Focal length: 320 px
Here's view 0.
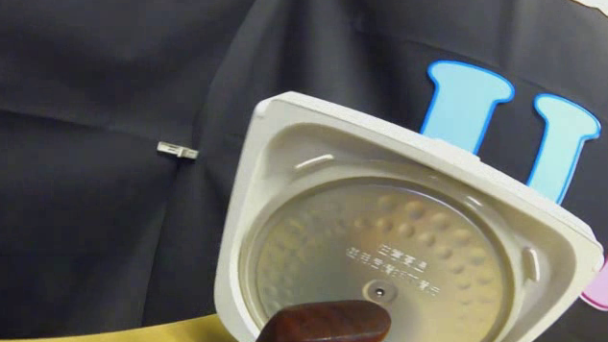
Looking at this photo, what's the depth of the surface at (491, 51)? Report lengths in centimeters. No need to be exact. 44
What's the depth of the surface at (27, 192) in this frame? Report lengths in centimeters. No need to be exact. 62
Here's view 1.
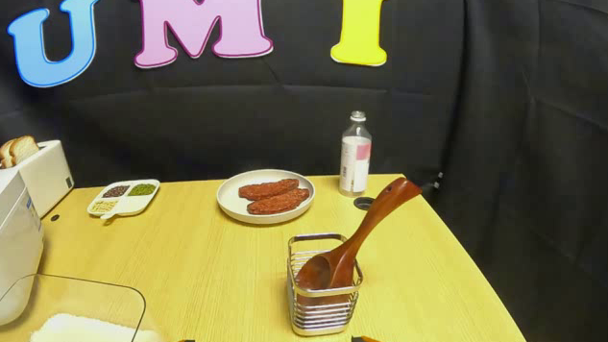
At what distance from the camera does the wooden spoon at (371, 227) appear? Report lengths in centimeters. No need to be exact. 31
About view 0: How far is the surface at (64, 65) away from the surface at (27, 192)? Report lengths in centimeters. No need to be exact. 43
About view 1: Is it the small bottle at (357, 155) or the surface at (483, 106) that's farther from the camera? surface at (483, 106)
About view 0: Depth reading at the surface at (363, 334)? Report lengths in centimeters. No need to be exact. 6
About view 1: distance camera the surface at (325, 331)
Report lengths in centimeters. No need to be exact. 31
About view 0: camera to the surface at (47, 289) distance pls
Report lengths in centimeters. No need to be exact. 67
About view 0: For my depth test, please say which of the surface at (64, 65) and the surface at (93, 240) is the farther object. surface at (93, 240)
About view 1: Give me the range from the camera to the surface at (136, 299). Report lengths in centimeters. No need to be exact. 35
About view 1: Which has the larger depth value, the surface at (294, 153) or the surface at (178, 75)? surface at (294, 153)
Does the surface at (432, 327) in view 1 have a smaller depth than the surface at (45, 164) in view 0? Yes
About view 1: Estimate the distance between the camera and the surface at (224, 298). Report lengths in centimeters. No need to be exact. 37
